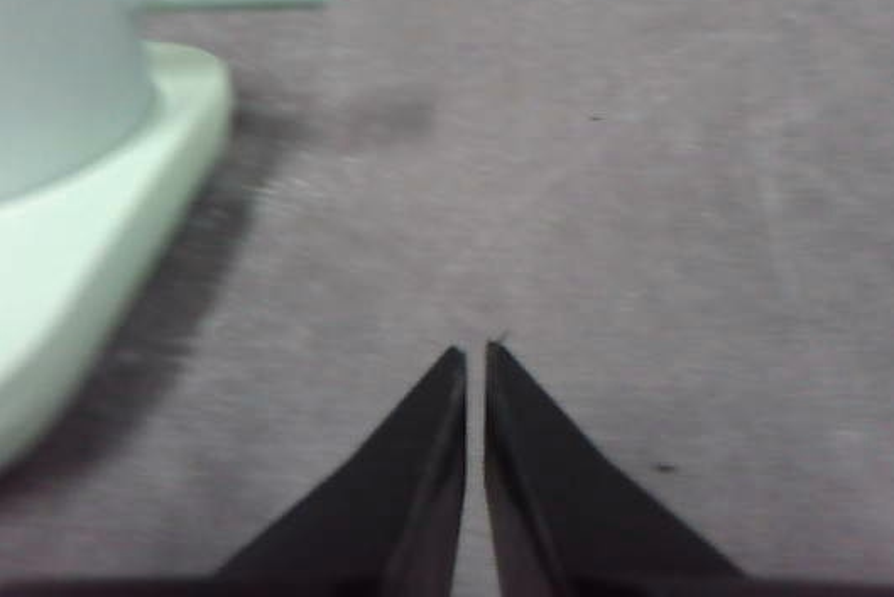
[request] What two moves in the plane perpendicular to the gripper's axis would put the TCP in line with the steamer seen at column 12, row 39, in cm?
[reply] left: 15.5 and up: 2.6
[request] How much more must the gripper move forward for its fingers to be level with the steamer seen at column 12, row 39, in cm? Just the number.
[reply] 15.4
